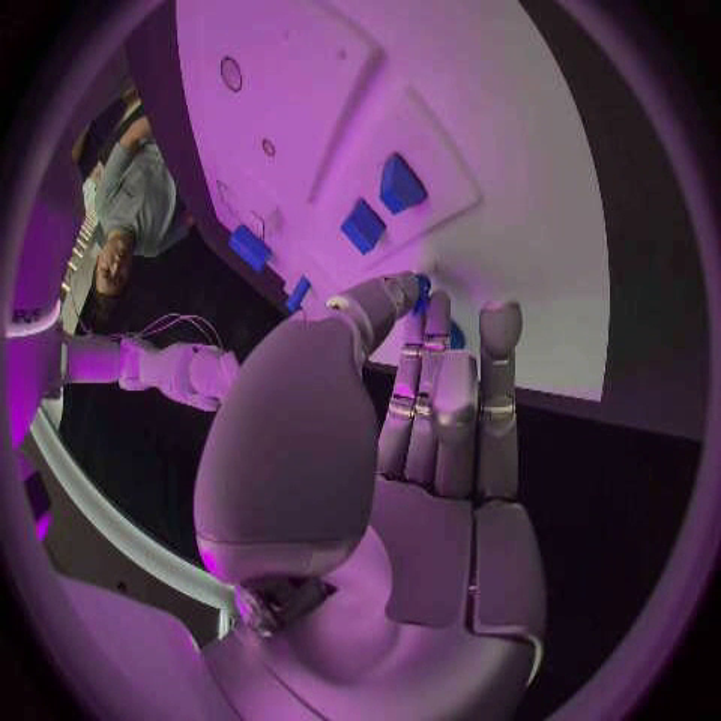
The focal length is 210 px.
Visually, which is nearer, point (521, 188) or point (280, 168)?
point (521, 188)

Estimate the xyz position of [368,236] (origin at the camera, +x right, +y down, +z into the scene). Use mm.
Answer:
(3, -60, 115)

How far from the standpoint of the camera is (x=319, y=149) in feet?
0.310

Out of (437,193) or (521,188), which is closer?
(521,188)

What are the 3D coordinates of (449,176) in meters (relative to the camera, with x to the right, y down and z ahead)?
(0.038, -0.065, 0.072)

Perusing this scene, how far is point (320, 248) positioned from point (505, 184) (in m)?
0.169

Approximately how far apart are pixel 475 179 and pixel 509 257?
0.040 metres

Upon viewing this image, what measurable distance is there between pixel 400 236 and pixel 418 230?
0.015m

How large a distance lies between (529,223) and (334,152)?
0.107 metres

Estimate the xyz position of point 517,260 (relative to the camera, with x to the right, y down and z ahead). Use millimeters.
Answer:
(83, -43, 87)

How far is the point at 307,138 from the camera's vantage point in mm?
91

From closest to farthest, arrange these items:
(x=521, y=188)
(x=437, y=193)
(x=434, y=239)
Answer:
1. (x=521, y=188)
2. (x=437, y=193)
3. (x=434, y=239)

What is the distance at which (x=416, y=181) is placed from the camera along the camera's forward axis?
0.082 m

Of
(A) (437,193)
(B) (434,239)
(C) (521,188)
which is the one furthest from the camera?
(B) (434,239)

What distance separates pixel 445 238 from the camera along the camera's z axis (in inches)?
4.22

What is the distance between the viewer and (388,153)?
0.260 ft

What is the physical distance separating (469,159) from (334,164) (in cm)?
7.8

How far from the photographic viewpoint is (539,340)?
0.115m

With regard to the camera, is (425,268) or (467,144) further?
(425,268)

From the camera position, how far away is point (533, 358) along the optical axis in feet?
0.432

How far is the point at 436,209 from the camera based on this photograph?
0.090 m

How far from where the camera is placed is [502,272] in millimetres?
99

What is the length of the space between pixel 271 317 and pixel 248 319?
0.086 metres
